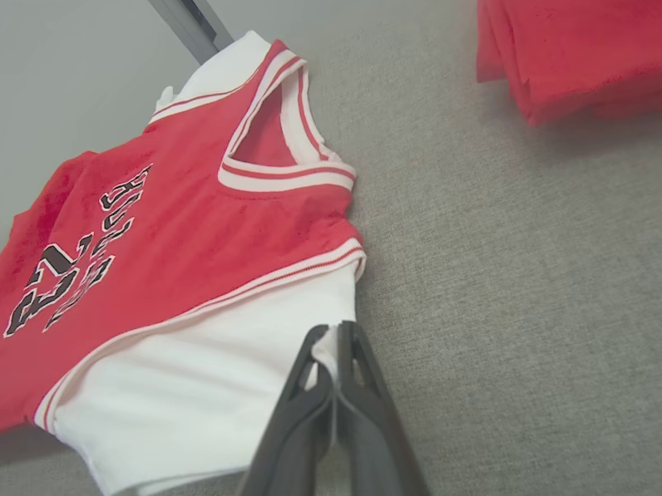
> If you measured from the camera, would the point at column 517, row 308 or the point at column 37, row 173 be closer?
The point at column 517, row 308
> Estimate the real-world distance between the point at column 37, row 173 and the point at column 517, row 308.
96.3 cm
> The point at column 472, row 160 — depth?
22.1 cm
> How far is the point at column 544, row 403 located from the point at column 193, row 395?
13.8 cm
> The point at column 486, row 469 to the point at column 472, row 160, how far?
15.1 cm
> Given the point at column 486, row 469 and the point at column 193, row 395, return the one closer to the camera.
The point at column 486, row 469
